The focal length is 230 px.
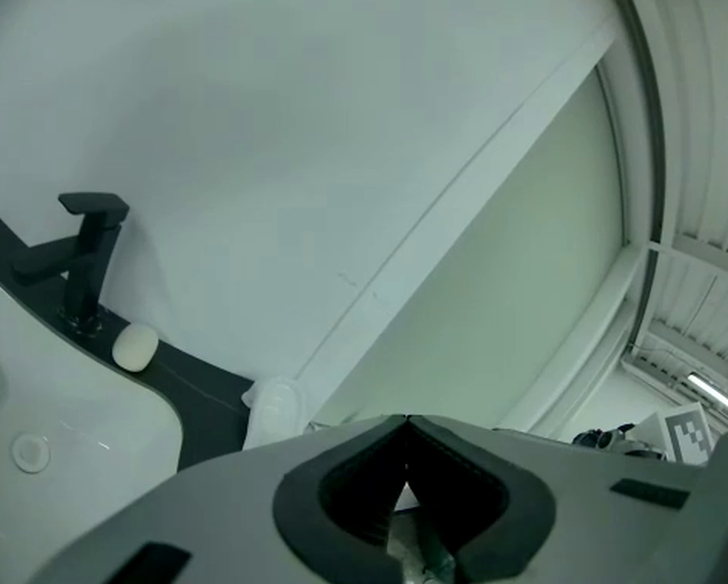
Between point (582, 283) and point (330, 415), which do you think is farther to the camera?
point (582, 283)

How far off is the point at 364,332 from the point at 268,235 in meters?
0.246

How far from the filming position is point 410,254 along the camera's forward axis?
418mm

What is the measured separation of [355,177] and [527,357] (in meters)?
1.408

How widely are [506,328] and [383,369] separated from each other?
2.034 ft

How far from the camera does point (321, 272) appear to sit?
14.94 inches

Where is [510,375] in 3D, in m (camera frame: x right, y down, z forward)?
(0.871, 0.506, 1.165)

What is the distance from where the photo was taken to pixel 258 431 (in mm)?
313

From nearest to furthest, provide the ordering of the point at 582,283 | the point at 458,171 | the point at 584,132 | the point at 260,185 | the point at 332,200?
the point at 260,185, the point at 332,200, the point at 458,171, the point at 584,132, the point at 582,283

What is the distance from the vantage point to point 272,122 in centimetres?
27.3

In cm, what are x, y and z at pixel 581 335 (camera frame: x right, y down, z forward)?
(158.7, 31.3, 124.2)

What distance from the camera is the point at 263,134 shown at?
27.6cm

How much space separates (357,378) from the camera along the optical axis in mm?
733

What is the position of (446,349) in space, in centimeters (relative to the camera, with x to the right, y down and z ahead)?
(31.1, 22.1, 82.8)

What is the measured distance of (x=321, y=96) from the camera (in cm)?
27.5

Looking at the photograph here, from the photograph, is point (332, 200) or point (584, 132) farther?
point (584, 132)

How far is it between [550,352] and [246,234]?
1.871m

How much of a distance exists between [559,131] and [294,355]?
3.683 feet

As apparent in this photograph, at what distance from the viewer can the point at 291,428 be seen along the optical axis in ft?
1.195

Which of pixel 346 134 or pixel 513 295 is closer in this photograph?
pixel 346 134

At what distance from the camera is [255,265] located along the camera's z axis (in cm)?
34.1

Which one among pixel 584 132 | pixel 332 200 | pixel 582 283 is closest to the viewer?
pixel 332 200

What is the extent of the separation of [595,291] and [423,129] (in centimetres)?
191.0
